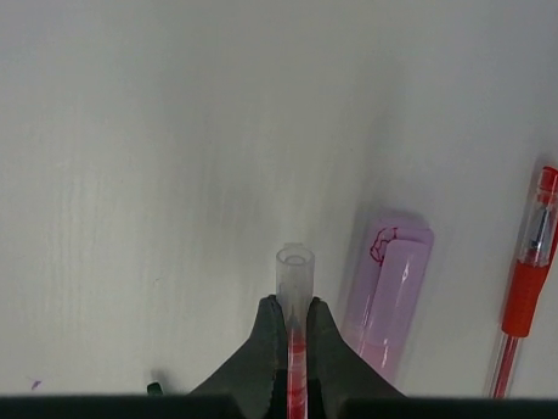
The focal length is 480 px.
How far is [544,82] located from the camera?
0.521 ft

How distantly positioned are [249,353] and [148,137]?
0.314ft

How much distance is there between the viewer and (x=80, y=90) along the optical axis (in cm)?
16.1

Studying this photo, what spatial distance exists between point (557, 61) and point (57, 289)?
0.19m

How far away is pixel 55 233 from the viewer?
17.4 cm

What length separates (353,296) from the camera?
0.586ft

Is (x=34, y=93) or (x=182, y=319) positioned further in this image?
(x=182, y=319)

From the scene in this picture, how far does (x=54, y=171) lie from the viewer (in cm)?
16.8

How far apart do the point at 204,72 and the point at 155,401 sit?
5.47 inches

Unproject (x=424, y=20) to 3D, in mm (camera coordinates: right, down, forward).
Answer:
(47, -60, 154)

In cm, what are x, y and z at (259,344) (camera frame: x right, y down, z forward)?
(-0.4, 2.9, 10.0)

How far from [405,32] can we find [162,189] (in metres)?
0.10

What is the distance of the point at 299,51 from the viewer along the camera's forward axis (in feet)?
0.52

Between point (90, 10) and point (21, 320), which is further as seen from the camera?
point (21, 320)

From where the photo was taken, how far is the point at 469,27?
154 millimetres

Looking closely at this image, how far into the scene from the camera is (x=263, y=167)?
0.17 metres

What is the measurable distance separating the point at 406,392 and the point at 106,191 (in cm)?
14.2

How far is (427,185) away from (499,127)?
3.1cm

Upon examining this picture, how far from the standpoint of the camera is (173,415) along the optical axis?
3.2 centimetres

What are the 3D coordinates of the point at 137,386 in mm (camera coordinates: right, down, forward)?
(-57, 72, 191)

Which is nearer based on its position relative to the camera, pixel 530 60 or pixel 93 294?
pixel 530 60
